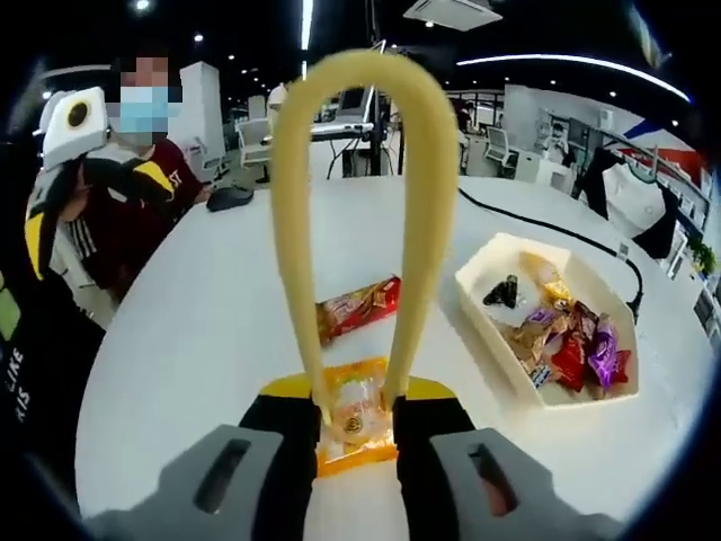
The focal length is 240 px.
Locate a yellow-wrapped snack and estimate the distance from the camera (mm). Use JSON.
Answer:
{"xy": [353, 418], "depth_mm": 91}

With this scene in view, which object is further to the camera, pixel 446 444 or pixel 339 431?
pixel 339 431

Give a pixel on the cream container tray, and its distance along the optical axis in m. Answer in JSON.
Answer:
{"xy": [495, 342], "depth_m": 0.125}

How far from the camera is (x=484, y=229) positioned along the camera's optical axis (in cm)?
30.2

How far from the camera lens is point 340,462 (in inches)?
3.27

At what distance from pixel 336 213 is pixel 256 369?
25.1 cm

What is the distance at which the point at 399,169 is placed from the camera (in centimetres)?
171.3

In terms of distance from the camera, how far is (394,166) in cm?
179.0

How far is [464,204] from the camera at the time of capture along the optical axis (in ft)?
1.257

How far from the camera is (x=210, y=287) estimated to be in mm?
201

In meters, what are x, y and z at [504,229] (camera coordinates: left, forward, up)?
(-0.222, 0.307, 0.060)

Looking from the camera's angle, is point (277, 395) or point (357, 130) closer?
point (277, 395)

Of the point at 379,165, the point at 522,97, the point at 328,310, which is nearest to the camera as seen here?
the point at 328,310

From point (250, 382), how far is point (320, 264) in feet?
0.442

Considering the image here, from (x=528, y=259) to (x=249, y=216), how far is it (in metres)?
0.389

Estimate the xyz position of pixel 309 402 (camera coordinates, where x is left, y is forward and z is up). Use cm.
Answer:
(1.8, 7.8, -5.1)

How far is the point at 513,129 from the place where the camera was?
3.841 meters

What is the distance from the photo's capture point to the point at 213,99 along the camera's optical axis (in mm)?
3031

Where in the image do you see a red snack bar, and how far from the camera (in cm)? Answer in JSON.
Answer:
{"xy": [357, 307], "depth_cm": 16.8}

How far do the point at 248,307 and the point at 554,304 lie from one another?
0.870ft

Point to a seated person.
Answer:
(135, 207)
